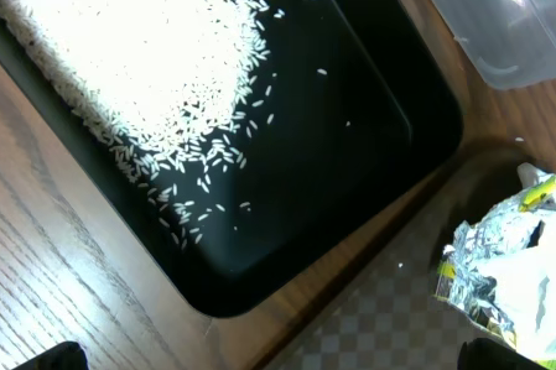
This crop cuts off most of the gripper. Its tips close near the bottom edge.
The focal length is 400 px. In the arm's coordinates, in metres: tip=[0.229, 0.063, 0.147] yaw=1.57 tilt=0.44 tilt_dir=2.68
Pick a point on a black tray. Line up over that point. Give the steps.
Black tray: pixel (331, 170)
Going straight down, the gripper lands at: (219, 257)
Gap right in the picture ~ 0.070 m
Gap up in the picture ~ 0.055 m
Picture right, in the arm's axes = (cos(yaw), sin(yaw)) = (cos(1.57), sin(1.57)) = (0.001, 1.000)
Picture up, in the arm's axes = (-sin(yaw), cos(yaw)) = (-1.000, 0.001)
Move = gap right * picture right + gap up * picture up = 0.070 * (0.001, 1.000) + 0.055 * (-1.000, 0.001) = (-0.055, 0.070) m
Goal = tip + move = (0.229, 0.063) + (-0.055, 0.070) = (0.174, 0.133) m
Length of the move = sqrt((-0.055)**2 + 0.070**2) = 0.089 m
Lined up before moving (within 0.02 m)? 0.089 >= 0.02, so no
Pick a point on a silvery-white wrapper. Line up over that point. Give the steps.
Silvery-white wrapper: pixel (518, 280)
Going straight down, the gripper lands at: (219, 257)
Gap right in the picture ~ 0.184 m
Gap up in the picture ~ -0.013 m
Picture right, in the arm's axes = (cos(yaw), sin(yaw)) = (cos(1.57), sin(1.57)) = (0.001, 1.000)
Picture up, in the arm's axes = (-sin(yaw), cos(yaw)) = (-1.000, 0.001)
Move = gap right * picture right + gap up * picture up = 0.184 * (0.001, 1.000) + (-0.013) * (-1.000, 0.001) = (0.013, 0.184) m
Goal = tip + move = (0.229, 0.063) + (0.013, 0.184) = (0.242, 0.247) m
Length of the move = sqrt(0.013**2 + 0.184**2) = 0.184 m
Lined up before moving (within 0.02 m)? 0.184 >= 0.02, so no
